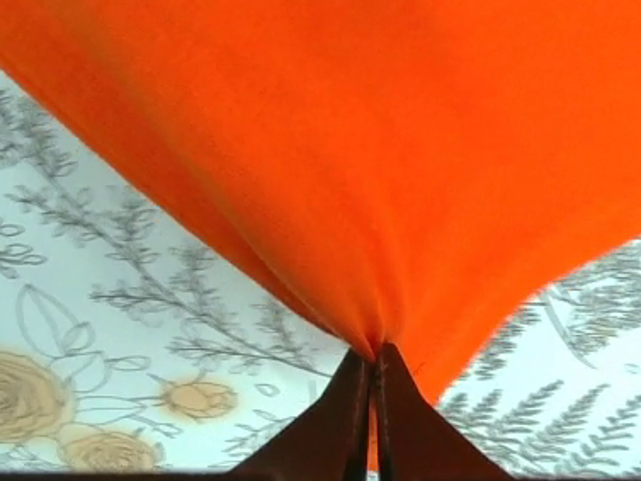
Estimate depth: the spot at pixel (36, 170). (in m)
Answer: 0.154 m
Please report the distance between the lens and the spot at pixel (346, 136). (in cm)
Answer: 14.9 cm
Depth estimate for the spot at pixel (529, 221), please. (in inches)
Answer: 6.5 in
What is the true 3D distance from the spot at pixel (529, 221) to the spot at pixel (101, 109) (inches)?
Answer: 4.1 in
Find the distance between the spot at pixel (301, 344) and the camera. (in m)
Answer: 0.193 m
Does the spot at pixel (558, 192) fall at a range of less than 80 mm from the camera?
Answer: no
